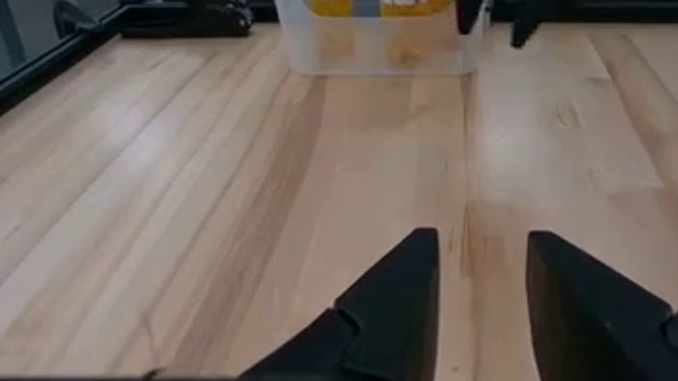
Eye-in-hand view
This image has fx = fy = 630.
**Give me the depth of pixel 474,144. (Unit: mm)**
Depth: 463 mm.

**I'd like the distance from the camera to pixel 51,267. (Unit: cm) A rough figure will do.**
About 38 cm from the camera.

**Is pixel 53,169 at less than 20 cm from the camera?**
Nope.

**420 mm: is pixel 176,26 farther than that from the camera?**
Yep.

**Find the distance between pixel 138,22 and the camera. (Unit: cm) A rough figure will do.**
Estimated at 74 cm.

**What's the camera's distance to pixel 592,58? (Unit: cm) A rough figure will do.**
The depth is 59 cm.

